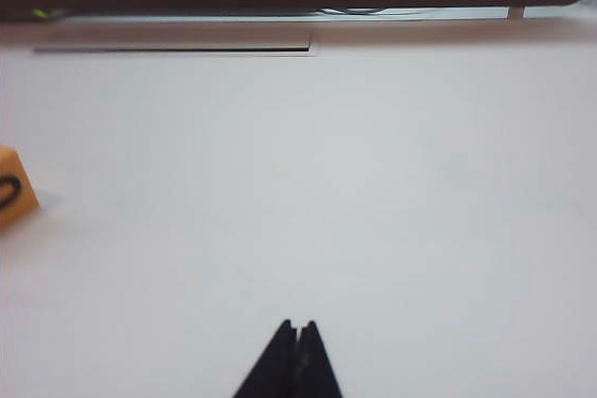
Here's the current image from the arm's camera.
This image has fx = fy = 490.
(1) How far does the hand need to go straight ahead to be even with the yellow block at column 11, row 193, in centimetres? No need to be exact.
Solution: 22 centimetres.
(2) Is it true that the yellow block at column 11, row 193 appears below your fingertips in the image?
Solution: No.
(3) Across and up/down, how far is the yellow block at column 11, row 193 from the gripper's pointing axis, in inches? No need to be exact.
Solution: 9 inches to the left, 5 inches down.
